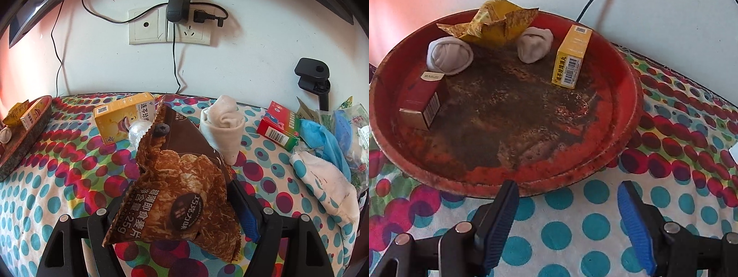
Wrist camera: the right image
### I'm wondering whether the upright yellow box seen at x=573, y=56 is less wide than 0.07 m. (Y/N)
Y

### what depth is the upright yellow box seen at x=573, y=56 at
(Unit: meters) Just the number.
0.243

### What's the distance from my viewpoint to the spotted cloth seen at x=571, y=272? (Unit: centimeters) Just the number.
14.3

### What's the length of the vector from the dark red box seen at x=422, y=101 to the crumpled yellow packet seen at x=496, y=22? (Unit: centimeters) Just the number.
11.5

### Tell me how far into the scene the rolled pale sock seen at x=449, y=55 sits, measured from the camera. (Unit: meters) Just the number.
0.224

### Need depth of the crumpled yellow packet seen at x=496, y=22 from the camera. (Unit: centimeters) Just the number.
21.6

